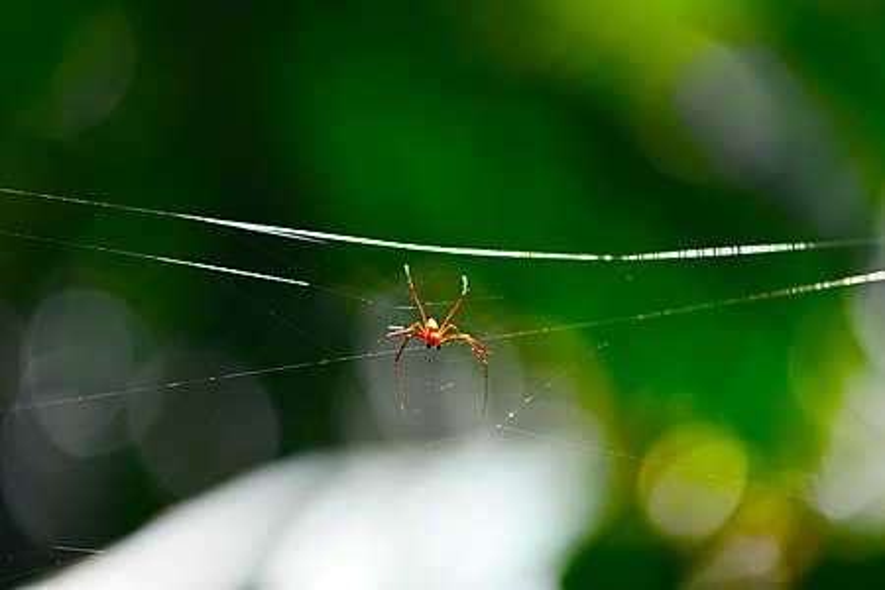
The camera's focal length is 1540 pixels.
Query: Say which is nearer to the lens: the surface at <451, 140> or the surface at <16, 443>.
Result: the surface at <451, 140>
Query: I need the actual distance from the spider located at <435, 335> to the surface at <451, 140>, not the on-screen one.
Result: about 0.039 metres
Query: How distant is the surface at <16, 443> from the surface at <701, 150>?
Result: about 0.073 metres
